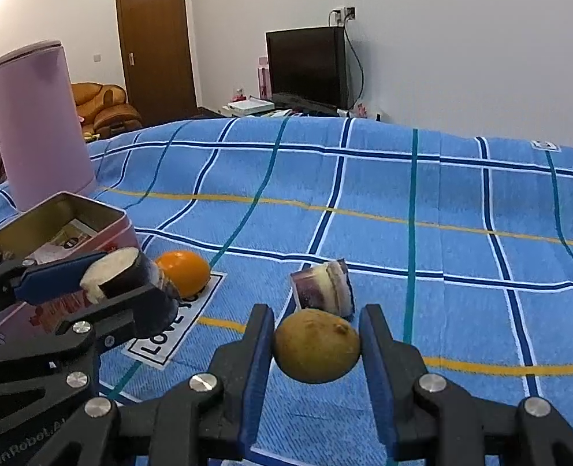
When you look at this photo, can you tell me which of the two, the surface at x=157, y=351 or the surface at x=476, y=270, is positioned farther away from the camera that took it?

surface at x=476, y=270

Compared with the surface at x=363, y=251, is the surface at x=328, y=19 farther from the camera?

Yes.

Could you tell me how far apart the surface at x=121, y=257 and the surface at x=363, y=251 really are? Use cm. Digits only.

18.4

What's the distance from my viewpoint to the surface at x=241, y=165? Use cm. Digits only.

40.1

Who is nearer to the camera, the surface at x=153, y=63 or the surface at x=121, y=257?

surface at x=121, y=257

